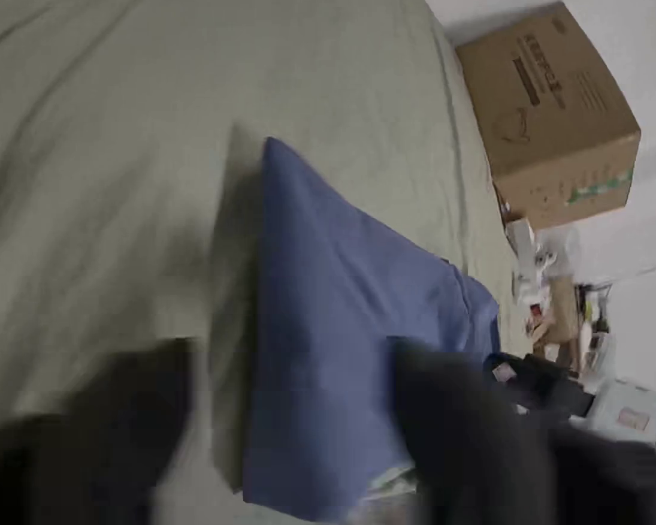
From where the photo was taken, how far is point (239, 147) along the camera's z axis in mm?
172

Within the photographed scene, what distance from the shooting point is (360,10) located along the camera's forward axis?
36.4 cm

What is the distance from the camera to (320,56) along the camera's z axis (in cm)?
25.5

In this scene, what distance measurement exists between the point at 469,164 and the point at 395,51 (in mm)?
304

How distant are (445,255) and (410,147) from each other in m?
0.14

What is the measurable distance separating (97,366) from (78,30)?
5.66 inches

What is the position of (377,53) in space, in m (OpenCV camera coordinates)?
(0.068, -0.255, 0.366)

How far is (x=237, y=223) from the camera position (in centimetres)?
16.4

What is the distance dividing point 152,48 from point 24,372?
0.510ft

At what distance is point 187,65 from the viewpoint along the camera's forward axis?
14.7 centimetres

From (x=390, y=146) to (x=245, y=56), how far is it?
0.614 feet

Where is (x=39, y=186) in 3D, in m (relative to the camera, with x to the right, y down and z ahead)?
(-0.103, -0.023, 0.090)

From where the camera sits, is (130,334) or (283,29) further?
(283,29)

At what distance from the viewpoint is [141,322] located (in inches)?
4.67

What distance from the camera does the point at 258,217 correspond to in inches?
6.91

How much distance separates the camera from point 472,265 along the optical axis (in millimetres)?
506

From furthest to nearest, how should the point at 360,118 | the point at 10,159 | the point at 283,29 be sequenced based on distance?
the point at 360,118 > the point at 283,29 > the point at 10,159

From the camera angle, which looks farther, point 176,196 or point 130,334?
point 176,196

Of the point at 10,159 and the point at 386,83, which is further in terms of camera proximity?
the point at 386,83

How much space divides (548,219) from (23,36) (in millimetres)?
1444

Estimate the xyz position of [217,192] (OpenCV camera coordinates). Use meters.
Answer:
(-0.053, -0.033, 0.157)

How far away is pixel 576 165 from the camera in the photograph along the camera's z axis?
81.1 centimetres

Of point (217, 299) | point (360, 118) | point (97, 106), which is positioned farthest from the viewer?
point (360, 118)
